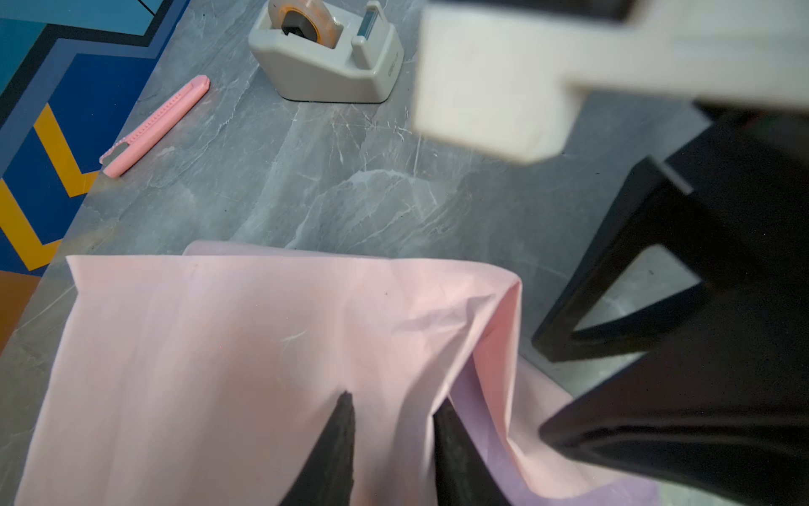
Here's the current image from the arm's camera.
For the pink paper at (245, 350) to reach the location of the pink cutter at (153, 127), what distances along the camera's left/right, up/down and forward/back are needed?
a: left 197 millimetres, down 157 millimetres, forward 189 millimetres b: left 197 millimetres, up 157 millimetres, forward 189 millimetres c: right 197 millimetres, down 157 millimetres, forward 189 millimetres d: right 197 millimetres, up 157 millimetres, forward 189 millimetres
-> b
The pink paper at (245, 350) won't move. To reach it, does the beige tape dispenser go up or down in the image?
a: up b: down
-> b
If you use the pink cutter as a reference, is the beige tape dispenser on the left or the right in the photo?
a: right b: left
-> a
